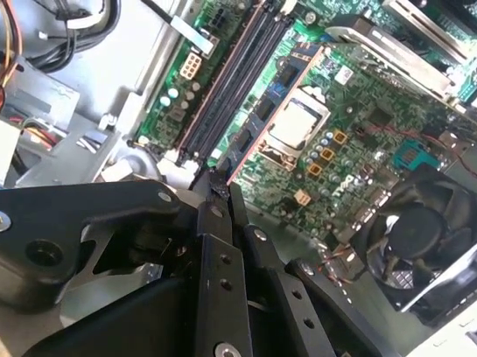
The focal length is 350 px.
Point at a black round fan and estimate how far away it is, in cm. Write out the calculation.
Location: (424, 246)
Edge pixels: (372, 273), (466, 191)
Apparent size = √((466 - 372)² + (273 - 191)²) = 125 px
True size ≈ 9.0 cm
Depth = focal length · true size / apparent size = 350 · 9.0 / 125 = 25.2 cm
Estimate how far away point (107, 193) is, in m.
0.097
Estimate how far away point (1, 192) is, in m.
0.077
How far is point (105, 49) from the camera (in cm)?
29.8
